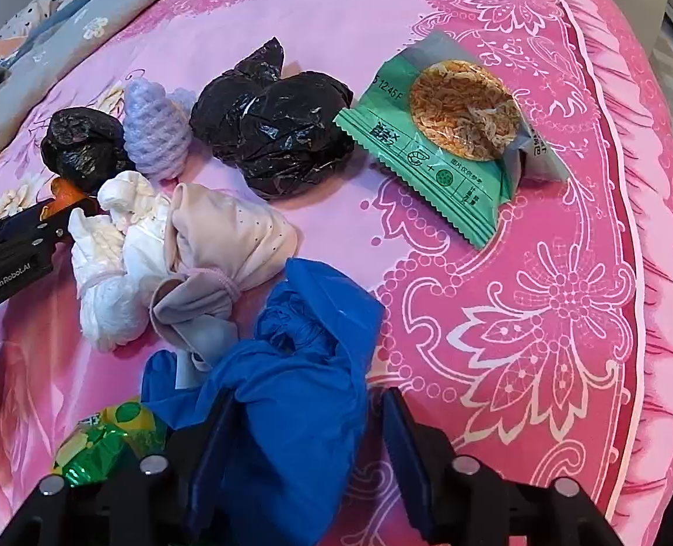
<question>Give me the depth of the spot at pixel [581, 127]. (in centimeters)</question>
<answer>14.7 centimeters</answer>
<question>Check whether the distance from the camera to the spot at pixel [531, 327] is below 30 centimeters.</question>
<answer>yep</answer>
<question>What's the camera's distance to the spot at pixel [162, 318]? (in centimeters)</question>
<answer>11.3 centimeters</answer>
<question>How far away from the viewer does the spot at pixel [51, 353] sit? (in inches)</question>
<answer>6.6 inches</answer>
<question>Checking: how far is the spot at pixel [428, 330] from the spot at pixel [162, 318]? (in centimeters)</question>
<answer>9.5 centimeters</answer>
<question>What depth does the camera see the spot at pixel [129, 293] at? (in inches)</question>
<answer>5.5 inches</answer>
